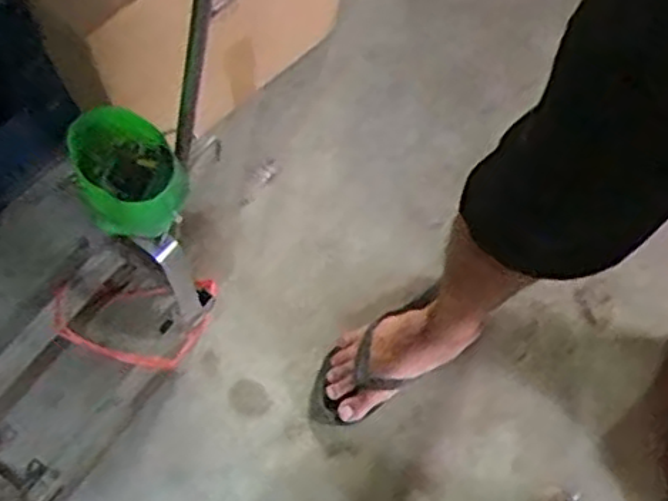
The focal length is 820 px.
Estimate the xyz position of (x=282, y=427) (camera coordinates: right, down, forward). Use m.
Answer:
(-0.071, 0.247, 1.134)

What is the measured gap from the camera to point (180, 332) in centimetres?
107.8

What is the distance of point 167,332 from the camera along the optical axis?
3.590ft

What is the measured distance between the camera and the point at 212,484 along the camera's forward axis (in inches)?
43.44

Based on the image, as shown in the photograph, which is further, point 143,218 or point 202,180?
point 202,180

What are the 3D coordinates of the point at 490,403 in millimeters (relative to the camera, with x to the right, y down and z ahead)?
(218, 214, 1152)

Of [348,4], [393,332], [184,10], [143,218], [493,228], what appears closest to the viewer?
[493,228]

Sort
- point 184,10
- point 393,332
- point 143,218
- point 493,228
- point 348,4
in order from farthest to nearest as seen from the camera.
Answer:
point 348,4 → point 393,332 → point 184,10 → point 143,218 → point 493,228

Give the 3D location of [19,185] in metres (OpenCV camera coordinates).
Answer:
(-0.470, -0.097, 1.213)

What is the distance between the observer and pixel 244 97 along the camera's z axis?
1279 millimetres

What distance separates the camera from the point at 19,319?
1184 mm

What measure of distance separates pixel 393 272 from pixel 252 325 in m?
0.22

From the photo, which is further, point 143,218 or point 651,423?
point 651,423

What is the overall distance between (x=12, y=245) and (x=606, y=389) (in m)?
0.90

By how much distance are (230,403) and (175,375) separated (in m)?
0.09

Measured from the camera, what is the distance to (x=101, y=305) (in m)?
1.16

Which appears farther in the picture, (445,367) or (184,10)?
(445,367)

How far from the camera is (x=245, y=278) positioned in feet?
3.87

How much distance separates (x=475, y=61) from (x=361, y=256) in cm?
35.7

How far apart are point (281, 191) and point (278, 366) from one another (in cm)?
26.7

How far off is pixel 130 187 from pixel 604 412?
2.349 feet

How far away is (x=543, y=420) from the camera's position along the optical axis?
114.8 cm

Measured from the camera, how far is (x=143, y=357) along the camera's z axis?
41.90 inches
